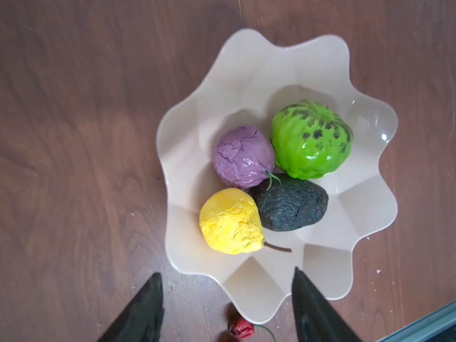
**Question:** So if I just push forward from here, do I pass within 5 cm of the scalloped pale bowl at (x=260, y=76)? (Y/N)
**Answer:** N.

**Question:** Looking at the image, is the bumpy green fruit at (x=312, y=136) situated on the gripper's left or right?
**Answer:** Right.

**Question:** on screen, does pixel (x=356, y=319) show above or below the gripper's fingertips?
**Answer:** In the photo, pixel (x=356, y=319) is below the gripper's fingertips.

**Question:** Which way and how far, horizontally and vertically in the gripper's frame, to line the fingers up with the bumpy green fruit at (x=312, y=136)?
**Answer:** Move the gripper 7.2 cm to the right and 2.0 cm up.

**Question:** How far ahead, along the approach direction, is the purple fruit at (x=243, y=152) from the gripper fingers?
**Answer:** 10.7 cm along the approach axis.

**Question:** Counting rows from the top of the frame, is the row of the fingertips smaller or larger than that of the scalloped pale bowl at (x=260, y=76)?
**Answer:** The row number is larger for the fingertips.

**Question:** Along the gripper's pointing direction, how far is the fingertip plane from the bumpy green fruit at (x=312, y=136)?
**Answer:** Approximately 10.9 cm.

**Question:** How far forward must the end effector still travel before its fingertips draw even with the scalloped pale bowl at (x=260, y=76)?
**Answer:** That'd be 17.4 cm.

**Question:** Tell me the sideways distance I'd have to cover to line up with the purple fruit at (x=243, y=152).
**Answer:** I'd say 1.2 cm to the right.

